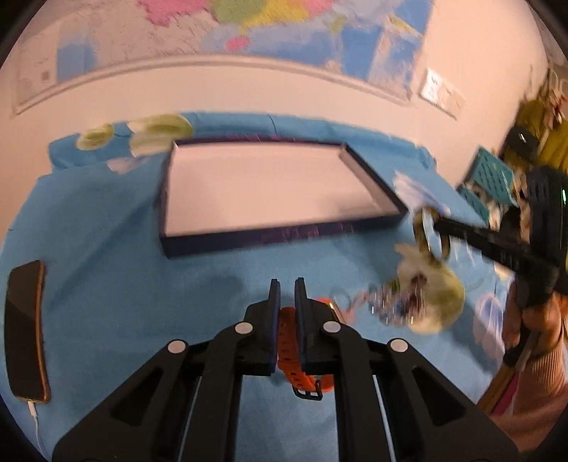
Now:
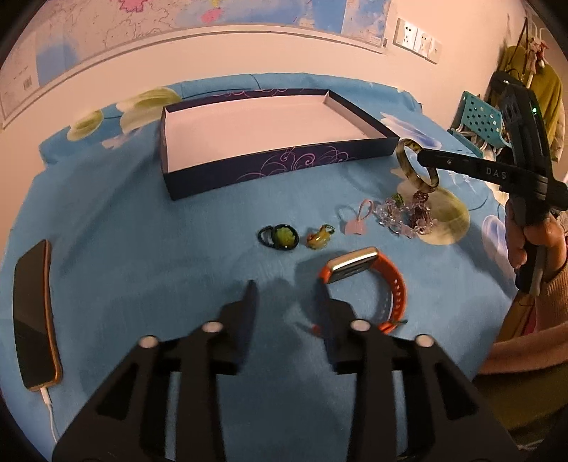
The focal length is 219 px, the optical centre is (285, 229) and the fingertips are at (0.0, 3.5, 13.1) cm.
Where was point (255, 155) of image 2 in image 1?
[256, 228]
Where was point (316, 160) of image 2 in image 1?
[319, 234]
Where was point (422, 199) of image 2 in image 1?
[419, 285]
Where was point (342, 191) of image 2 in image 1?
[341, 271]
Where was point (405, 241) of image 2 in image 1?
[392, 330]
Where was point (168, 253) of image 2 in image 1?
[159, 317]
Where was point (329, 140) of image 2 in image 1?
[336, 214]
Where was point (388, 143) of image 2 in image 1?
[395, 217]
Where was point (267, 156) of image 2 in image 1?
[268, 230]
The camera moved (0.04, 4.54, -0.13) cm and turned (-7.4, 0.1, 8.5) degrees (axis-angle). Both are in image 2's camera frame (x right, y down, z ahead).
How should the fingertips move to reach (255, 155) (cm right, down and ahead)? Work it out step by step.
Same point in image 1: (256, 228)
Lens distortion: too large to triangulate
Depth by eye ≈ 18.6 cm
Right of the camera ≈ -2.7 cm
Down from the camera ≈ -6.6 cm
From the fingertips = (right, down, depth) - fingertips = (-2.7, -6.6, 18.6) - (0.0, 3.5, 13.1) = (-2.7, -10.1, 5.5) cm
If I closed now, would that point be between the fingertips? no
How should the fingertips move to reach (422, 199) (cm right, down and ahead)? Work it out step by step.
Same point in image 1: (419, 285)
Lens distortion: too large to triangulate
Depth by eye ≈ 21.2 cm
Right of the camera ≈ 15.5 cm
Down from the camera ≈ -3.4 cm
From the fingertips = (right, down, depth) - fingertips = (15.5, -3.4, 21.2) - (0.0, 3.5, 13.1) = (15.5, -6.9, 8.1) cm
If I closed now, would that point be between the fingertips? no
